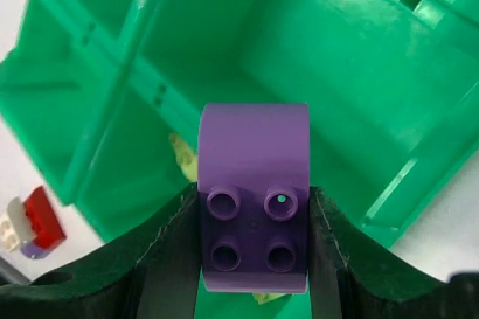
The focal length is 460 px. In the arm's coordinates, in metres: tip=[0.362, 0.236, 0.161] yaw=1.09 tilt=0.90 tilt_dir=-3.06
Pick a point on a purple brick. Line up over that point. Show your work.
Purple brick: at (252, 165)
Spot straight below the gripper: (255, 195)
Offset right in the image ~ 0.009 m
Offset up in the image ~ 0.014 m
Image right, in the arm's axes = (cos(yaw), sin(yaw)) = (cos(1.09), sin(1.09)) = (0.462, 0.887)
Image up, in the arm's axes = (-sin(yaw), cos(yaw)) = (-0.887, 0.462)
Move = offset right * image right + offset up * image up = 0.009 * (0.462, 0.887) + 0.014 * (-0.887, 0.462) = (-0.008, 0.014) m
New position = tip + move = (0.362, 0.236) + (-0.008, 0.014) = (0.354, 0.250) m
Distance to move = sqrt((-0.008)**2 + 0.014**2) = 0.016 m
Lined up to begin with (within 0.02 m)? 0.016 < 0.02, so yes
